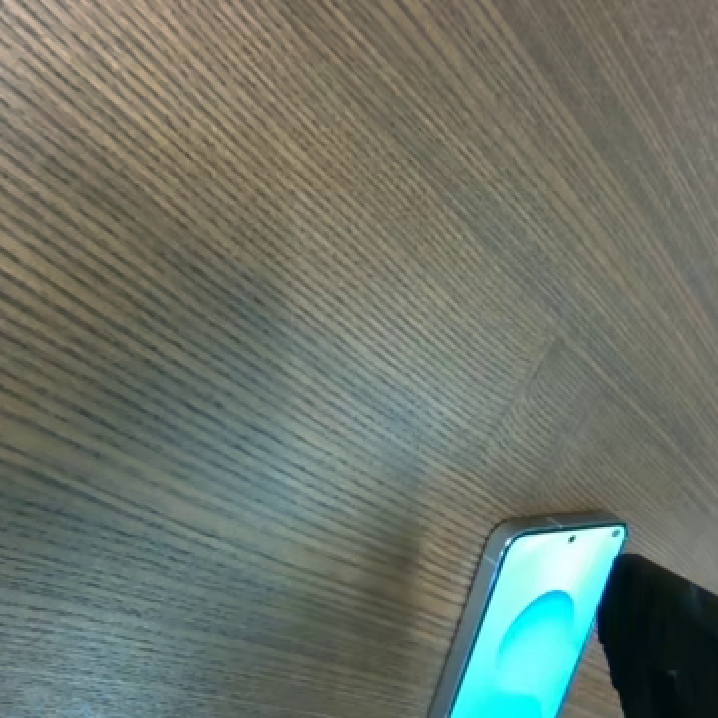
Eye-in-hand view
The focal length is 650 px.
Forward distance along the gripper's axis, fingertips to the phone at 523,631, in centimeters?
8.8
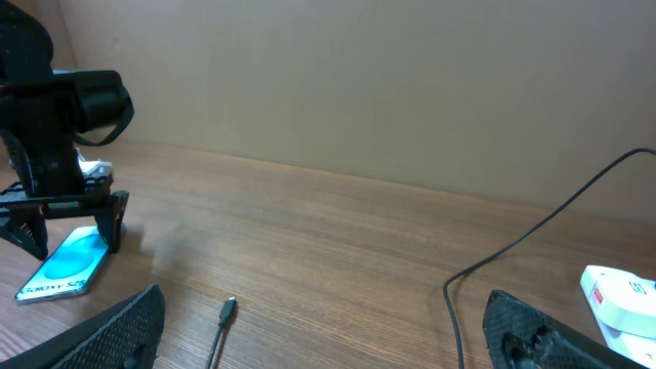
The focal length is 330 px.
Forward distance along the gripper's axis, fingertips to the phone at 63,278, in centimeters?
21.9
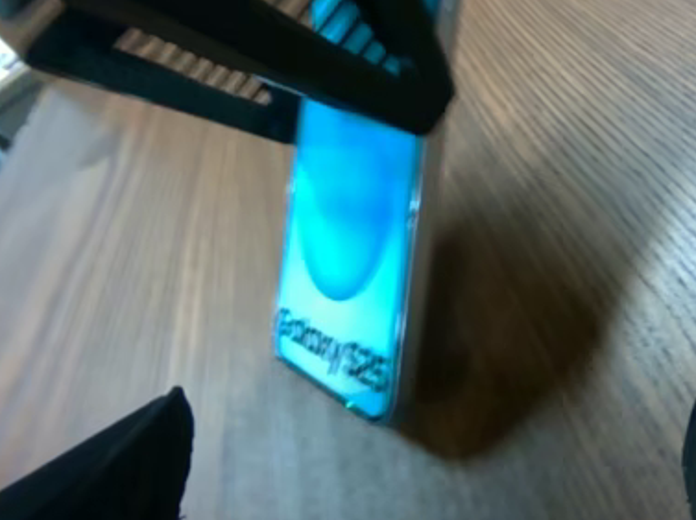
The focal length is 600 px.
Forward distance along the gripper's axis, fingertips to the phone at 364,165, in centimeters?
7.4
